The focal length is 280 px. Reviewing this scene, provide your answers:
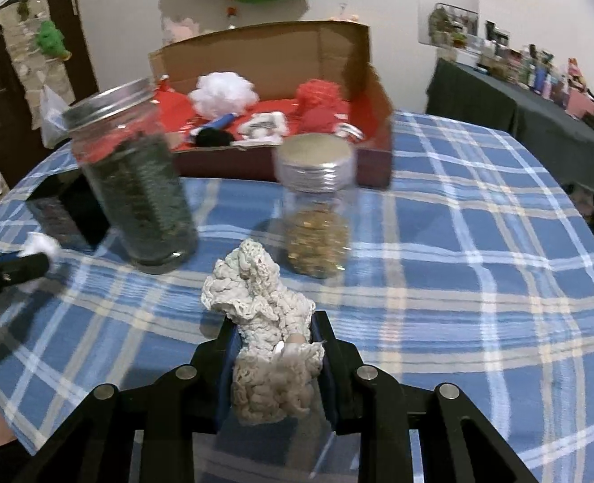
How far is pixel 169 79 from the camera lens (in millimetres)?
413

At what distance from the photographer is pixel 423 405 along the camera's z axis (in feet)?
0.218

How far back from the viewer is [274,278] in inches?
4.35

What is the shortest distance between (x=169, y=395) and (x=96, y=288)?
160 mm

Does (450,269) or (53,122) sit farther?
(53,122)

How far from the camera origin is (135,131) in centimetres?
12.0

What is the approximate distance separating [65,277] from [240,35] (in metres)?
0.425

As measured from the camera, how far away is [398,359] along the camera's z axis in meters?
0.130

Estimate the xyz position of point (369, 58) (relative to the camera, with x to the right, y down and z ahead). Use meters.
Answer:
(0.113, -0.272, 0.336)

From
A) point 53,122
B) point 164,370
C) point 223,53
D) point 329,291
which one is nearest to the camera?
point 164,370

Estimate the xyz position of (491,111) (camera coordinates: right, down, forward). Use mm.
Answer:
(567, -373, 583)

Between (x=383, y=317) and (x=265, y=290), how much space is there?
0.077 meters

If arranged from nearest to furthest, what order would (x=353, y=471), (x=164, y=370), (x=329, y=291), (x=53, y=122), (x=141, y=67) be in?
(x=353, y=471), (x=164, y=370), (x=329, y=291), (x=53, y=122), (x=141, y=67)

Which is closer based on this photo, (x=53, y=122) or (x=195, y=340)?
(x=195, y=340)

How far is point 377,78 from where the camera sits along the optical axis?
25.2 centimetres

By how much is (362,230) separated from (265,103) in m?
0.331

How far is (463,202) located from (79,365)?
0.333 metres

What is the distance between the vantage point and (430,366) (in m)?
0.125

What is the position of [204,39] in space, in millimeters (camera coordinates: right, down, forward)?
(-149, -346, 359)

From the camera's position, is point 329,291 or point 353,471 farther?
point 329,291

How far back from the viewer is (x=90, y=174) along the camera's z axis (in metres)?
0.125

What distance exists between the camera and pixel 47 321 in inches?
5.71

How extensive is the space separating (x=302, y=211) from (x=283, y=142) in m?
0.038
